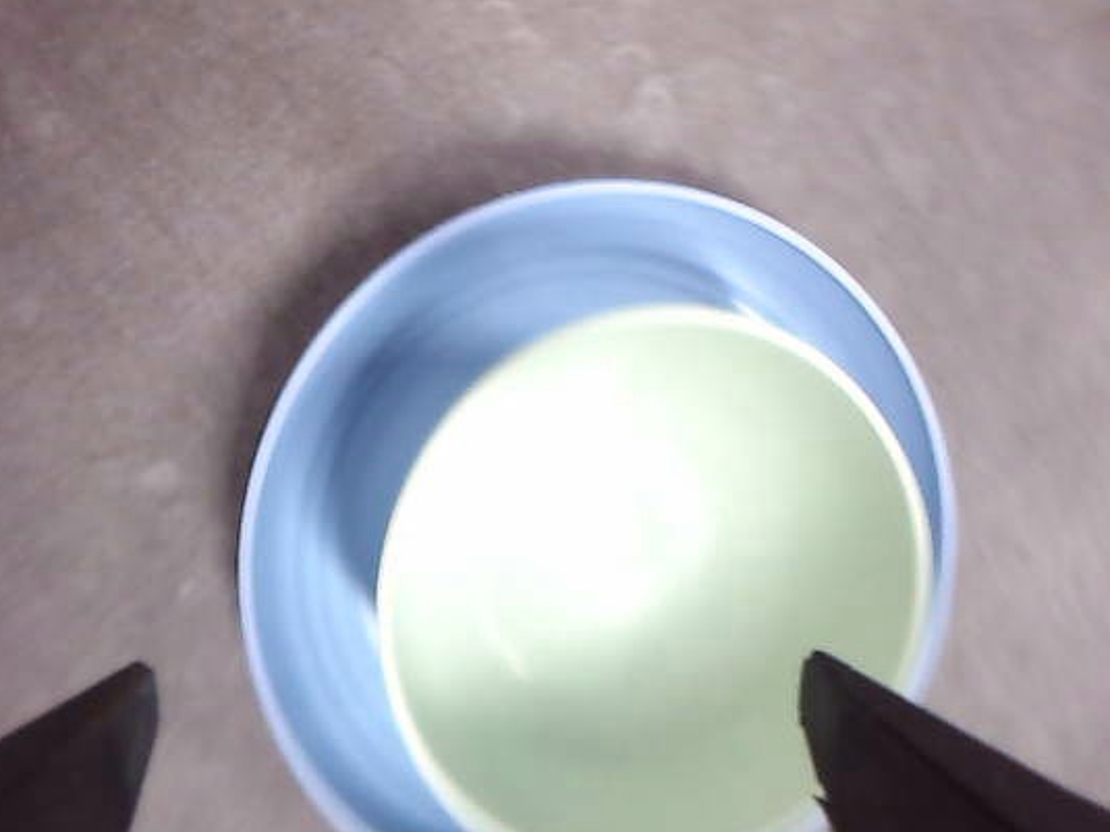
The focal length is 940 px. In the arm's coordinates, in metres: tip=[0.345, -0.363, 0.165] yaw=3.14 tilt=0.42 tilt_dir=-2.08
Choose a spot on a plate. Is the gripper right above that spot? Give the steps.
Plate: pixel (322, 561)
Going straight down, the gripper lands at: (402, 592)
Offset right in the image ~ -0.016 m
Offset up in the image ~ 0.004 m
Image right, in the arm's axes = (cos(yaw), sin(yaw)) = (cos(3.14), sin(3.14)) = (-1.000, 0.002)
Image up, in the arm's axes = (-sin(yaw), cos(yaw)) = (-0.002, -1.000)
Move = offset right * image right + offset up * image up = -0.016 * (-1.000, 0.002) + 0.004 * (-0.002, -1.000) = (0.016, -0.004) m
Target = tip + move = (0.345, -0.363) + (0.016, -0.004) = (0.361, -0.367) m
Length of the move = sqrt(0.016**2 + (-0.004)**2) = 0.016 m
Lined up (within 0.02 m)? 0.016 < 0.02, so yes
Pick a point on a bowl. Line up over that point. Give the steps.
Bowl: pixel (654, 581)
Going straight down, the gripper lands at: (402, 592)
Offset right in the image ~ 0.082 m
Offset up in the image ~ -0.007 m
Image right, in the arm's axes = (cos(yaw), sin(yaw)) = (cos(3.14), sin(3.14)) = (-1.000, 0.002)
Image up, in the arm's axes = (-sin(yaw), cos(yaw)) = (-0.002, -1.000)
Move = offset right * image right + offset up * image up = 0.082 * (-1.000, 0.002) + (-0.007) * (-0.002, -1.000) = (-0.082, 0.007) m
Target = tip + move = (0.345, -0.363) + (-0.082, 0.007) = (0.263, -0.356) m
Length of the move = sqrt((-0.082)**2 + 0.007**2) = 0.082 m
Lined up already (within 0.02 m)? 0.082 >= 0.02, so no
